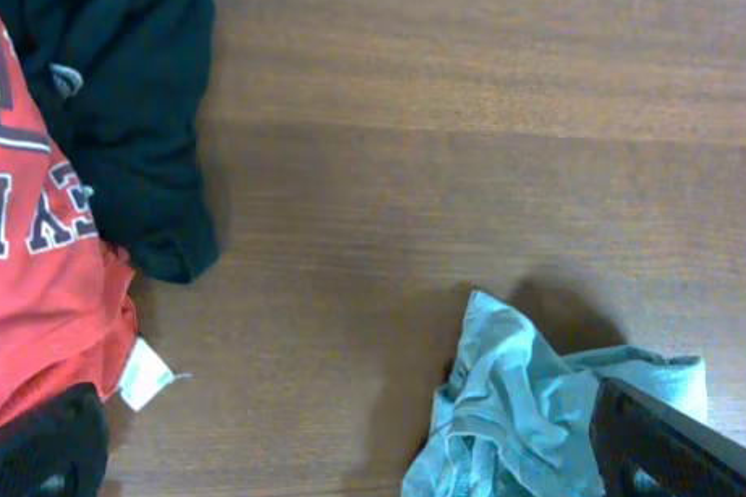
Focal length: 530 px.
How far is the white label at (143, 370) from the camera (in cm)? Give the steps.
Physical span ≈ 3.1 cm
Edge pixels: (120, 392), (158, 357)
Span in pixels = √((158 − 120)² + (392 − 357)²) = 52 px
Depth = focal length × physical span / span in pixels = 530 × 3.1 / 52 = 31.6 cm
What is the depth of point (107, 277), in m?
0.307
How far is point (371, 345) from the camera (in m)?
0.362
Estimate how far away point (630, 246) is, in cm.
39.4
